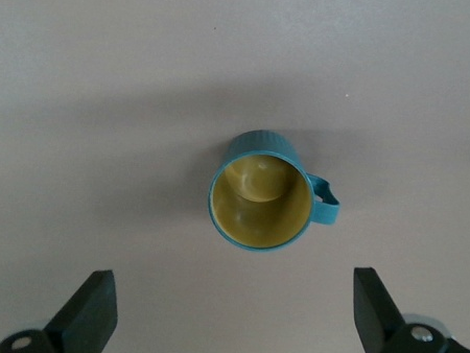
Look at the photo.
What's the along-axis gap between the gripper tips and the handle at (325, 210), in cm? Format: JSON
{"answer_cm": 15.6}
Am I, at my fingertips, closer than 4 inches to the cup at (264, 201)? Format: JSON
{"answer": false}
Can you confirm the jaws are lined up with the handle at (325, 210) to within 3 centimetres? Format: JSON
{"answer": false}
